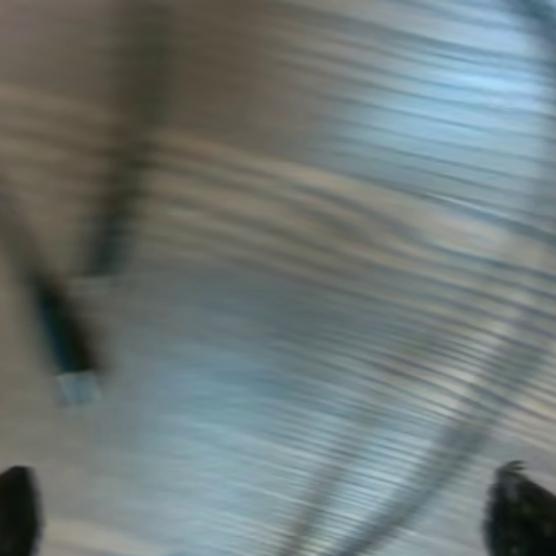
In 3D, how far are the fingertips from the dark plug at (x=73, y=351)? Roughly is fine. 12 cm
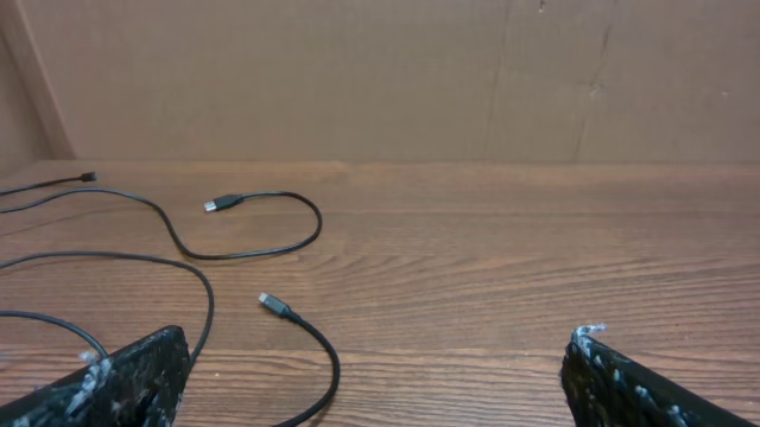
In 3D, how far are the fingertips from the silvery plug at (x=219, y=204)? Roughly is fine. 44 cm
